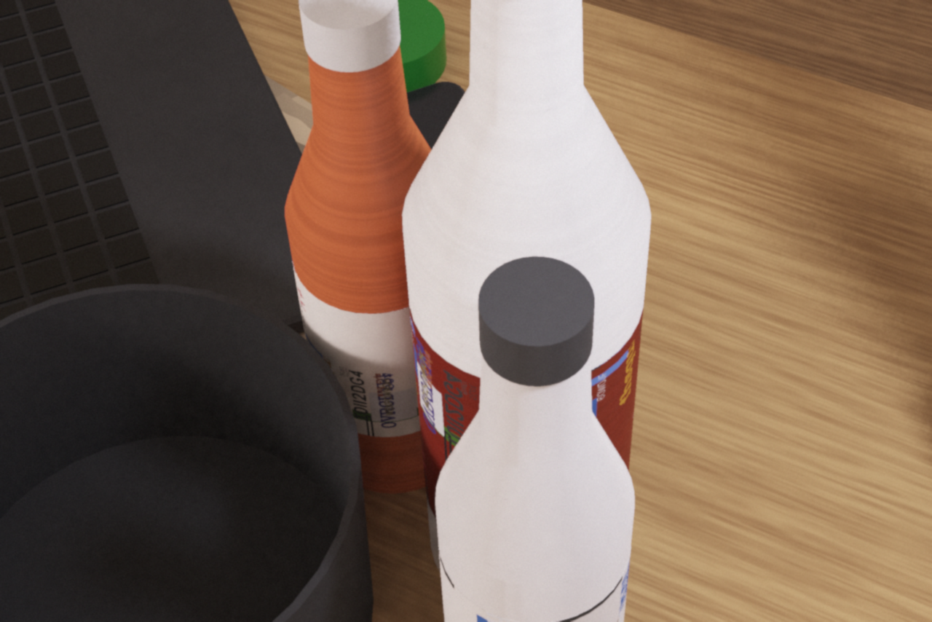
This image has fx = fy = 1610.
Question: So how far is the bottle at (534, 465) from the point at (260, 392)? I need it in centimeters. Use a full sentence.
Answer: Taking depth into account, the bottle at (534, 465) and the point at (260, 392) are 20.9 cm apart.

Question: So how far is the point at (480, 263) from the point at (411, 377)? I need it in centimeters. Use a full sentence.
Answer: Taking depth into account, the point at (480, 263) and the point at (411, 377) are 13.6 cm apart.

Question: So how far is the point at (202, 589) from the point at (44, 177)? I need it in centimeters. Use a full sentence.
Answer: Taking depth into account, the point at (202, 589) and the point at (44, 177) are 23.4 cm apart.

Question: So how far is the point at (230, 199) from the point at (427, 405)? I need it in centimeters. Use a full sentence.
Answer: Taking depth into account, the point at (230, 199) and the point at (427, 405) are 23.7 cm apart.

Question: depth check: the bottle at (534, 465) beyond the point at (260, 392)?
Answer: Nope.

